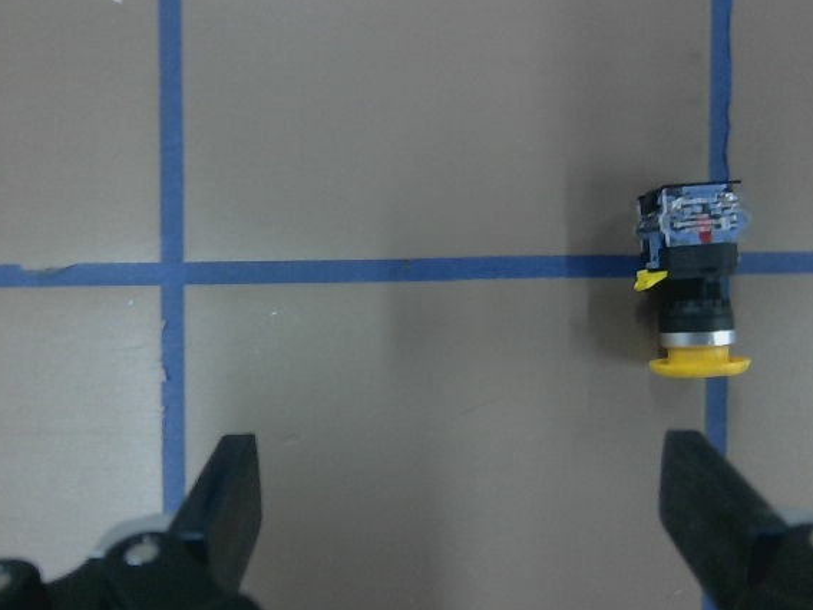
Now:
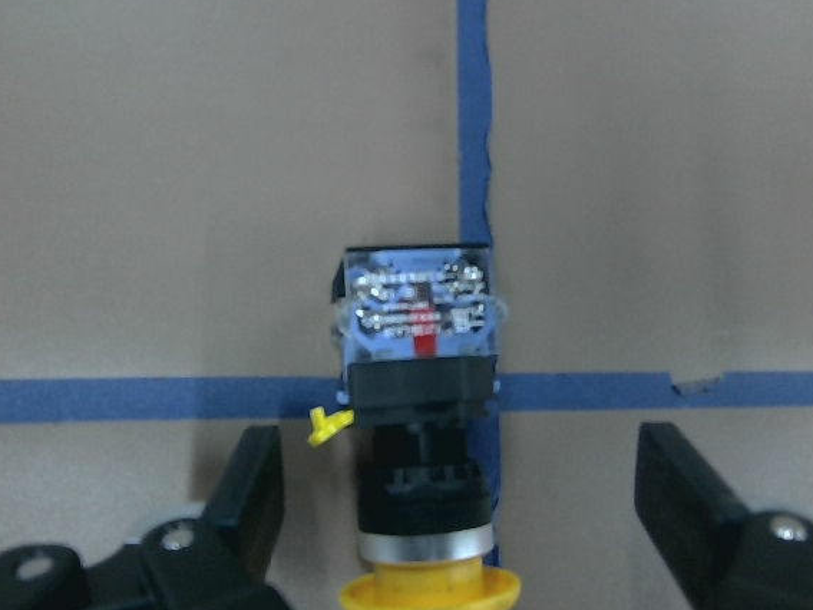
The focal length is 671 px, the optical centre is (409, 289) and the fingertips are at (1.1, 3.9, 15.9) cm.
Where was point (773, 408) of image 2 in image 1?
out of view
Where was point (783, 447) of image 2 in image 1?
out of view
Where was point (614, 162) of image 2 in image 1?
[810, 120]
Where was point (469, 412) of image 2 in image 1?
[726, 272]
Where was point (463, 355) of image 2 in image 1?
[726, 242]
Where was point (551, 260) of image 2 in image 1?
[764, 183]
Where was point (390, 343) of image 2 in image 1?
[687, 236]
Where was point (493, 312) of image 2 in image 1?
[742, 218]
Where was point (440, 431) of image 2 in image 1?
[709, 282]
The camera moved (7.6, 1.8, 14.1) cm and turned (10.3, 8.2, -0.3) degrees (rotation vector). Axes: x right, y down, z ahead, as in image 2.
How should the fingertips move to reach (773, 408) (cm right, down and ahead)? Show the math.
In image 1: out of view, so can't triangulate
Depth ≈ 19.0 cm
Right of the camera = (x − centre x) × depth ÷ focal length = (773 − 409) × 19.0 ÷ 671 = 10.3 cm
Down from the camera = (y − centre y) × depth ÷ focal length = (408 − 289) × 19.0 ÷ 671 = 3.4 cm
Offset = (right, down, depth) − fingertips = (10.3, 3.4, 19.0) − (1.1, 3.9, 15.9) = (9.2, -0.5, 3.1) cm
Between the fingers? no
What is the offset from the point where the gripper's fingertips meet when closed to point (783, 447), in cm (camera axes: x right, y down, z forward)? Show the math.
In image 1: out of view, so can't triangulate
Depth ≈ 18.9 cm
Right of the camera = (x − centre x) × depth ÷ focal length = (783 − 409) × 18.9 ÷ 671 = 10.5 cm
Down from the camera = (y − centre y) × depth ÷ focal length = (447 − 289) × 18.9 ÷ 671 = 4.5 cm
Offset = (right, down, depth) − fingertips = (10.5, 4.5, 18.9) − (1.1, 3.9, 15.9) = (9.4, 0.6, 3.0) cm
Between the fingers? no
